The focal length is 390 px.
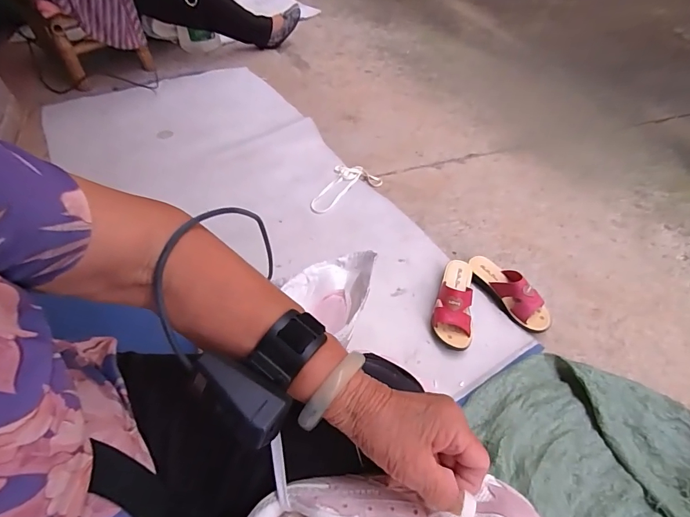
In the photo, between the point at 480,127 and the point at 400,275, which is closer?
the point at 400,275

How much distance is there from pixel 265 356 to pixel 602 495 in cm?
72.3

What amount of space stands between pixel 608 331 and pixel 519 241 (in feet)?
1.02

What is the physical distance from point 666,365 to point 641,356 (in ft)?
0.17

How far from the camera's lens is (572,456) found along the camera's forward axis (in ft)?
2.31

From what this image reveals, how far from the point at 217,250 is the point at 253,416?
0.413 feet

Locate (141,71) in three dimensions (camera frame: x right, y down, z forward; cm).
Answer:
(-76.7, -71.1, 153.1)

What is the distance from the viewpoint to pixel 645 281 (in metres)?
0.97

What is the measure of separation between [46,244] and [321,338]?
17.5 cm

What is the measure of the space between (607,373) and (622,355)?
0.09 meters

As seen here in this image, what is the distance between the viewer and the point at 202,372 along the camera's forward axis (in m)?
0.26

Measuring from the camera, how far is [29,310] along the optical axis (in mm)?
236

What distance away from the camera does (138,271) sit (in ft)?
0.93

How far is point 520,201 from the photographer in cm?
116.6

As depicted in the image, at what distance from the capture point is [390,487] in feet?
0.96

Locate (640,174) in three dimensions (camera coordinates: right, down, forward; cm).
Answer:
(102.1, -29.1, 130.4)

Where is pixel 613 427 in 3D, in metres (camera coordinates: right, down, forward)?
(0.509, 0.320, 0.718)

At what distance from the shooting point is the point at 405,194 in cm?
117.1

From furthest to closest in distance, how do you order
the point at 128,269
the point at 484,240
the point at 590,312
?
the point at 484,240 → the point at 590,312 → the point at 128,269

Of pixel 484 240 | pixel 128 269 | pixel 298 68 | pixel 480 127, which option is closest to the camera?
pixel 128 269

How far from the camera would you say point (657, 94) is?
1722mm

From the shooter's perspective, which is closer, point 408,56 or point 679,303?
point 679,303

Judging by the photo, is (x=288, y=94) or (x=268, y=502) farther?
(x=288, y=94)
